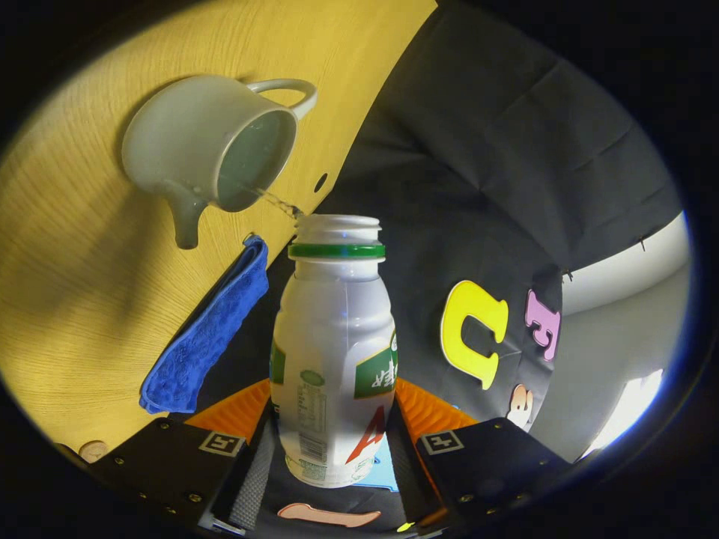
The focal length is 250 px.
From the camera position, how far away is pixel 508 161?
0.699m

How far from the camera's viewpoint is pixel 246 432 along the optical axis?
0.067 metres

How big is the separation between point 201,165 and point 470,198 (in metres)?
0.795

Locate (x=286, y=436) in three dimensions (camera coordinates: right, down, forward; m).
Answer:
(-0.034, 0.098, 0.091)

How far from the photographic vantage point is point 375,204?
65.0cm

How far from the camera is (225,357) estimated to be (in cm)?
38.2

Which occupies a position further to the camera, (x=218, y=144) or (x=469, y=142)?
(x=469, y=142)

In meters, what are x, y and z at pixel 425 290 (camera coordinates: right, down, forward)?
(0.169, 0.061, 0.598)

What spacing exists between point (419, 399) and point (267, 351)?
0.389 meters

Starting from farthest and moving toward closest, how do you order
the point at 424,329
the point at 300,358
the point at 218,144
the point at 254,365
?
the point at 424,329 → the point at 254,365 → the point at 300,358 → the point at 218,144

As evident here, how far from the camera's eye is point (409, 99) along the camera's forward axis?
0.635 metres

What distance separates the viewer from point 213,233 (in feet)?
0.776

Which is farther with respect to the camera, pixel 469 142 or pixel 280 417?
pixel 469 142

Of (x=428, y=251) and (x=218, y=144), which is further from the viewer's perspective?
(x=428, y=251)

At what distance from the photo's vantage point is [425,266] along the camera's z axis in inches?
24.80

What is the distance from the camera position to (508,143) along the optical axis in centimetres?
68.9

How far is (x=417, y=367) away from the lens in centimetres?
49.3

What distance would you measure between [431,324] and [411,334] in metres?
0.065

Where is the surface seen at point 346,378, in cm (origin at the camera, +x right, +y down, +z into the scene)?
(-0.4, 4.5, 8.0)

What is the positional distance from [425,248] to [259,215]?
1.523ft

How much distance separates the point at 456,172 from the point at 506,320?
0.572 m

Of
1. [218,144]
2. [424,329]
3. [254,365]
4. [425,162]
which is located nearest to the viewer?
[218,144]

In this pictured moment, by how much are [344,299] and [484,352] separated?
2.250ft
